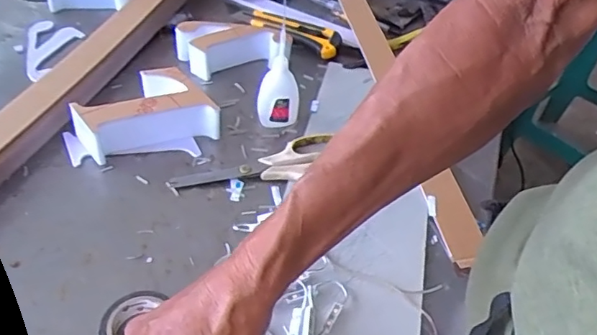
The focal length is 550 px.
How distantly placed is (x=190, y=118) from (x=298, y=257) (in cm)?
28.1

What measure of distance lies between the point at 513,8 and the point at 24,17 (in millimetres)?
631

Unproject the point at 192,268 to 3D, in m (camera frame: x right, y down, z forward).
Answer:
(-0.090, 0.085, 0.465)

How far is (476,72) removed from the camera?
1.072 ft

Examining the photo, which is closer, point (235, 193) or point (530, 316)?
point (530, 316)

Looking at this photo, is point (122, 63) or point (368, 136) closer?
point (368, 136)

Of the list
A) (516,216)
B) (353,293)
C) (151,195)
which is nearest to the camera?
(516,216)

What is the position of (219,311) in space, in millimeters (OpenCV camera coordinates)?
(-45, 81, 311)

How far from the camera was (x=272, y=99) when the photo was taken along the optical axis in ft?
1.93

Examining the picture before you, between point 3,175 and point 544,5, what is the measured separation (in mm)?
472

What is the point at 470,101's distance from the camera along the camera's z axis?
0.33m

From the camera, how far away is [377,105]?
33.8 cm

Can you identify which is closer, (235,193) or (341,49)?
(235,193)

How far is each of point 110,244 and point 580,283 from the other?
1.211 ft

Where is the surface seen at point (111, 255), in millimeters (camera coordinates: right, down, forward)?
(-158, 75, 466)

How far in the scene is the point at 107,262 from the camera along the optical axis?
46.0 centimetres

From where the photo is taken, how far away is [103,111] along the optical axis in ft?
1.75

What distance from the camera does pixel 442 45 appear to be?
329 mm

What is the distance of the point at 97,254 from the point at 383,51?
18.36 inches

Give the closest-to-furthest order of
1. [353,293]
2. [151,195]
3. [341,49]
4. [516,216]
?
[516,216] → [353,293] → [151,195] → [341,49]

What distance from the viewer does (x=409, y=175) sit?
344 mm

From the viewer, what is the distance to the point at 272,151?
58.0cm

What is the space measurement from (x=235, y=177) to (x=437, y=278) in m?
0.21
